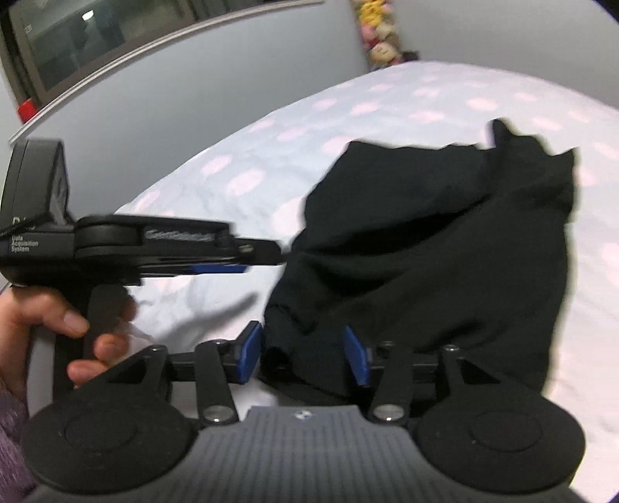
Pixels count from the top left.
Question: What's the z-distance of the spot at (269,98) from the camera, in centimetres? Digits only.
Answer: 138.1

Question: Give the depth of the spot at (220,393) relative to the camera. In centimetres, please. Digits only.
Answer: 6.6

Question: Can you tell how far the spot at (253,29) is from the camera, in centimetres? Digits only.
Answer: 112.2

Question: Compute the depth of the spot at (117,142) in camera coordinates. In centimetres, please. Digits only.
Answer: 100.3

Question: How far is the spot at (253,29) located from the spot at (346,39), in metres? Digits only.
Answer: 0.681

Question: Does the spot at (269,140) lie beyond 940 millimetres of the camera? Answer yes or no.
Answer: No.

